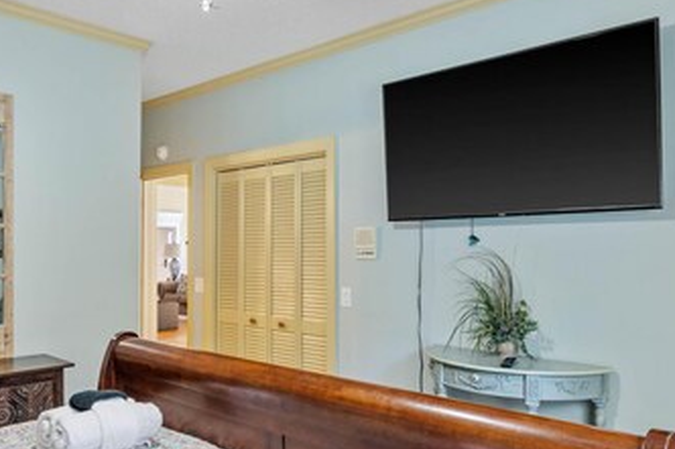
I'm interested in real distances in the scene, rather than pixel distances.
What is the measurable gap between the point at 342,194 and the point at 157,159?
205 cm

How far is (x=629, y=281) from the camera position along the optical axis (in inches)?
111

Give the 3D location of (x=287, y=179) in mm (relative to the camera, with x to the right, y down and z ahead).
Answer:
(-346, -296, 4182)

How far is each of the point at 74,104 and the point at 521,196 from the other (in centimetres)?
248

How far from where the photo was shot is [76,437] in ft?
5.87

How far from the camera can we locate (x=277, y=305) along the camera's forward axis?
4.21 metres

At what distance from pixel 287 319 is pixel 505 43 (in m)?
2.13

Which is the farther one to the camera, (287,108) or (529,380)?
(287,108)

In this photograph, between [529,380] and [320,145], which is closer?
[529,380]

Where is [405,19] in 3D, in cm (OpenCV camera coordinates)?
(36, -113, 354)

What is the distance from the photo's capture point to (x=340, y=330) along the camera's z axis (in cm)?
383

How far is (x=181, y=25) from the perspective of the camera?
356cm

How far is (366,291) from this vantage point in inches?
146

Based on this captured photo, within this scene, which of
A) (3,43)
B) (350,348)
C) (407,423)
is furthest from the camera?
(350,348)

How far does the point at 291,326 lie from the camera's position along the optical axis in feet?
13.5

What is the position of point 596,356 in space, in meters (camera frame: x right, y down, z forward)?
(1.13, 0.59, 2.87)

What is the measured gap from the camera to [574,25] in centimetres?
302

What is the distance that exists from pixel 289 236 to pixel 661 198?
2.22m

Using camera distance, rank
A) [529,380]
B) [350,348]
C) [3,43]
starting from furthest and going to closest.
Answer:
[350,348] → [3,43] → [529,380]

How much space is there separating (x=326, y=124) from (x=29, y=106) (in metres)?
1.74

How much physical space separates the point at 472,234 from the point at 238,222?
1853mm

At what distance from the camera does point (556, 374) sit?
2.65 metres
